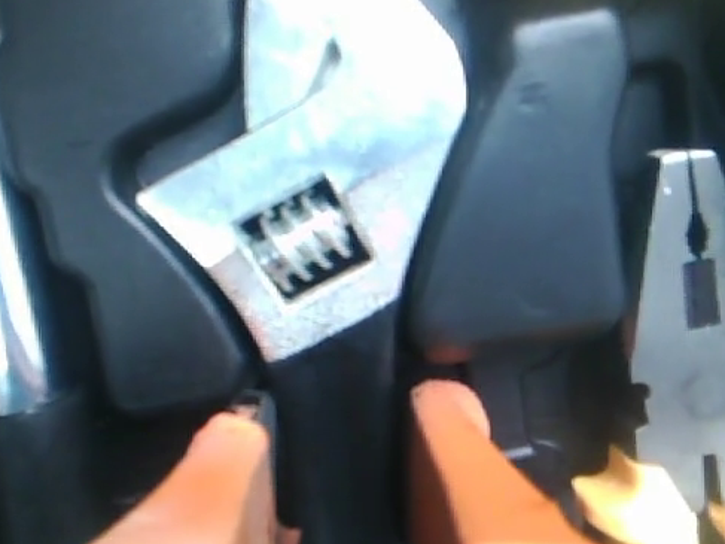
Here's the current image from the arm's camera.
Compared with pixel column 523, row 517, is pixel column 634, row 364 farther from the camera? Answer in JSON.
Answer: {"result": true}
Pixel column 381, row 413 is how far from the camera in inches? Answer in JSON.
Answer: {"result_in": 4.4}
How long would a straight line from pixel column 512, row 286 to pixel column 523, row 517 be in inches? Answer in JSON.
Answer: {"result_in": 1.3}
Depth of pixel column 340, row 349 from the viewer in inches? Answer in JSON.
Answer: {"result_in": 4.3}
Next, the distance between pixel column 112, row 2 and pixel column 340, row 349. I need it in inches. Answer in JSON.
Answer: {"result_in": 2.2}
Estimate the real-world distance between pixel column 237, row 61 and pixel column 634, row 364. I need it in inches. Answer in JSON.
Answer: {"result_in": 2.9}
